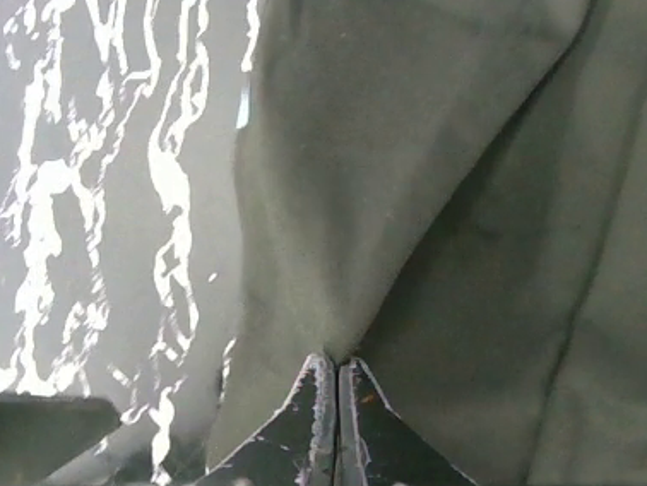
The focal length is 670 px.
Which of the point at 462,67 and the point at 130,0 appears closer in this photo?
the point at 462,67

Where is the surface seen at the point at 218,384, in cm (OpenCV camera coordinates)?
(-4.1, 5.6, 26.2)

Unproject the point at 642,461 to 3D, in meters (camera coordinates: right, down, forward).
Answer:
(0.082, 0.056, 0.165)

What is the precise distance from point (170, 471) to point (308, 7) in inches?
7.69

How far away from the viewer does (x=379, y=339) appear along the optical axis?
0.198 metres

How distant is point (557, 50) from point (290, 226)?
0.290 ft

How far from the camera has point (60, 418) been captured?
9.47 inches

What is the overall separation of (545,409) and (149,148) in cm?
18.3

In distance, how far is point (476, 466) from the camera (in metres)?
0.189

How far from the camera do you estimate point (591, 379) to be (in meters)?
0.175

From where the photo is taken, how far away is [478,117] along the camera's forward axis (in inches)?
7.27

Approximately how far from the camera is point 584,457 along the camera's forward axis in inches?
6.87

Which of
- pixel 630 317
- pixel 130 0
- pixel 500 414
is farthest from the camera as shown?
pixel 130 0

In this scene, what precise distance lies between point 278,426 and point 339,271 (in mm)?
96

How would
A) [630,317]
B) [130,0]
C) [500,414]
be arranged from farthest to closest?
[130,0] > [500,414] > [630,317]

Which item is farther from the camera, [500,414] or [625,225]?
[500,414]

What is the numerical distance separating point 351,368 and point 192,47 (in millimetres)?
169

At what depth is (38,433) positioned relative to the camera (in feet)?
0.782

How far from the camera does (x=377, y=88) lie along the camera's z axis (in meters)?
0.195

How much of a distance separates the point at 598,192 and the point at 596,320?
34 mm

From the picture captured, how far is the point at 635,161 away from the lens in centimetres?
16.6

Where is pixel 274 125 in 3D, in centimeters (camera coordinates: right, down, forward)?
(-1.5, -3.5, 20.8)

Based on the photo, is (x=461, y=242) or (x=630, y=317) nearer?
(x=630, y=317)
